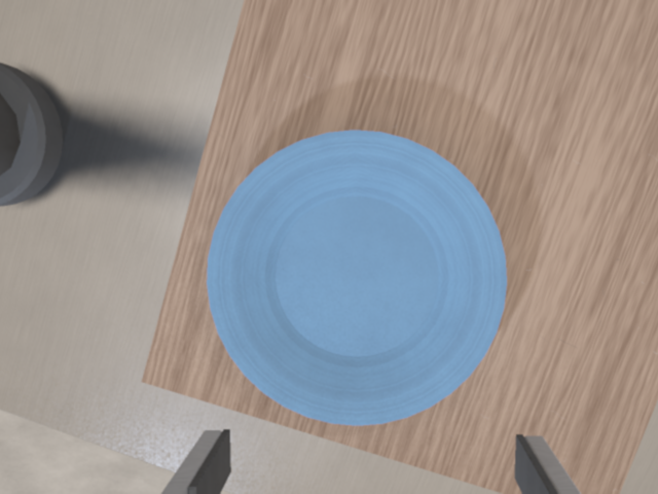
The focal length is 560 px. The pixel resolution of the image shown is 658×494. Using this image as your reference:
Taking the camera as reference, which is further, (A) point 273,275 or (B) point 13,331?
(B) point 13,331

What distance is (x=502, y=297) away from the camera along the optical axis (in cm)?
33.3

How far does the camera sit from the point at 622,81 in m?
0.330

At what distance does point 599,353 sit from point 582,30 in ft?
0.657

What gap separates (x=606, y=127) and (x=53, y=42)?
34.2cm

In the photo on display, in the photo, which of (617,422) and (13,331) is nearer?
(617,422)

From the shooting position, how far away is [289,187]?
0.342 m

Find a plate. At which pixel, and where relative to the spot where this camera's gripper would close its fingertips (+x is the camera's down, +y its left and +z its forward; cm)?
[357,278], offset (-2.9, -0.8, 22.0)

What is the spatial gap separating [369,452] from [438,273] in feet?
0.425

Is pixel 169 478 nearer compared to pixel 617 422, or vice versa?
pixel 617 422

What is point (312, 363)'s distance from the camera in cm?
36.0

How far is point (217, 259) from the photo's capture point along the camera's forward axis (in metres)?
0.345

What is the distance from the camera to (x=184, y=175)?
0.360m

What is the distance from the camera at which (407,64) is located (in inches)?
13.34

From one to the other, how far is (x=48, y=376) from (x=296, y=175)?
216 millimetres

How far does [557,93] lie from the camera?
33.4 cm

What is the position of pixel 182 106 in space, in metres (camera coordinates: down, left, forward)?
(-0.087, 0.091, 0.354)

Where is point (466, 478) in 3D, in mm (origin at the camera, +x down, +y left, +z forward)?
(154, -92, 371)
